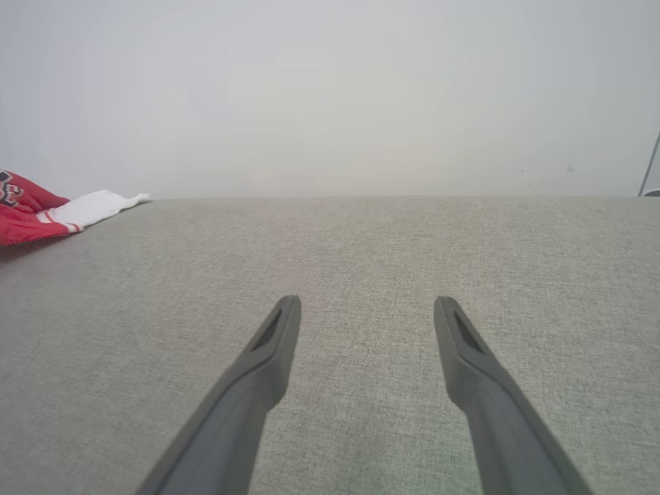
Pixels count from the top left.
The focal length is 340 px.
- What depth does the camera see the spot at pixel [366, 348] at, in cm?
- 18.8 cm
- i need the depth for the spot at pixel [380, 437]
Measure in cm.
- 14.9 cm
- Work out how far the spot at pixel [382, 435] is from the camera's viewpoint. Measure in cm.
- 15.0 cm
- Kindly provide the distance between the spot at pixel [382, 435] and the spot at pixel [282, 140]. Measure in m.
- 0.503 m
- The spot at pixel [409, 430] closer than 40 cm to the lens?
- yep
